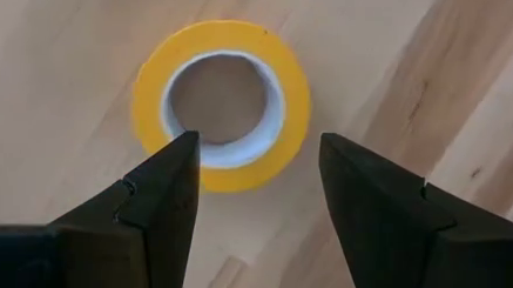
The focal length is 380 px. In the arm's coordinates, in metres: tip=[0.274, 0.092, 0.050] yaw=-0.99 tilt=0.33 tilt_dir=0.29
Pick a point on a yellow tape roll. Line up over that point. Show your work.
Yellow tape roll: at (222, 105)
Going straight down, the gripper lands at: (239, 131)
Offset right in the picture ~ -0.008 m
Offset up in the picture ~ 0.012 m
Picture right, in the arm's axes = (cos(yaw), sin(yaw)) = (cos(-0.99), sin(-0.99)) = (0.549, -0.836)
Picture up, in the arm's axes = (-sin(yaw), cos(yaw)) = (0.836, 0.549)
Move = offset right * picture right + offset up * picture up = -0.008 * (0.549, -0.836) + 0.012 * (0.836, 0.549) = (0.006, 0.013) m
Target = tip + move = (0.274, 0.092) + (0.006, 0.013) = (0.280, 0.105) m
Length of the move = sqrt(0.006**2 + 0.013**2) = 0.014 m
Lined up to begin with (within 0.02 m)? 0.014 < 0.02, so yes
